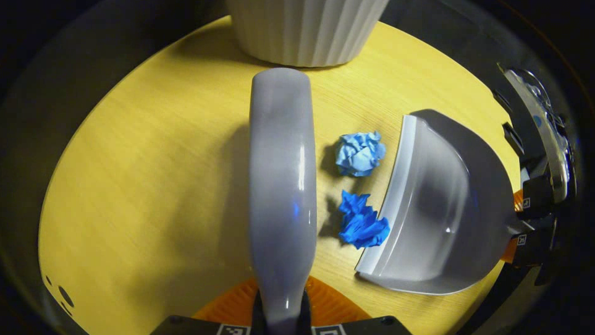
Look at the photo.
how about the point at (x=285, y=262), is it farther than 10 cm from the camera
no
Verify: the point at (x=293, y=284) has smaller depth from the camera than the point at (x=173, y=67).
yes
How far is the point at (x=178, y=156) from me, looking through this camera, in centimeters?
16.7 cm
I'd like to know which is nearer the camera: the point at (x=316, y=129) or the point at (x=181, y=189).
the point at (x=181, y=189)
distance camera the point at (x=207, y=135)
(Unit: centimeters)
17.8 cm
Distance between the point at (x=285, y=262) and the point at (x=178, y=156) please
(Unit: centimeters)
15.5 cm
